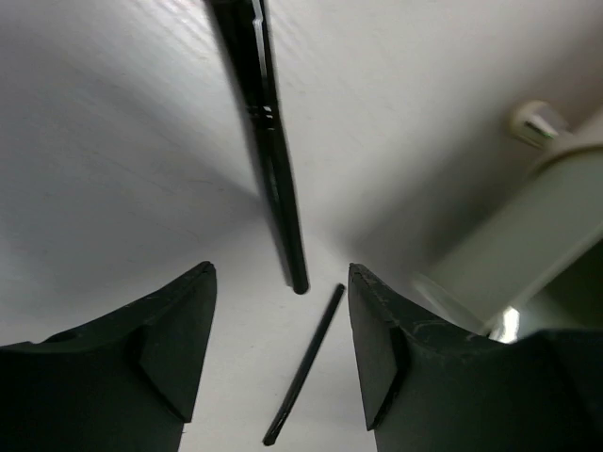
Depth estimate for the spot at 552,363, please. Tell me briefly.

35 mm or so.

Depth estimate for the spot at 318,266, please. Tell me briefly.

223 mm or so.

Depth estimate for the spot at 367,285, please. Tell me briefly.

114 mm or so.

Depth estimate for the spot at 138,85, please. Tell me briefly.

129 mm or so.

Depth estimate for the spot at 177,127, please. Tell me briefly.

143 mm or so.

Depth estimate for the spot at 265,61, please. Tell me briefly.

136 mm or so.

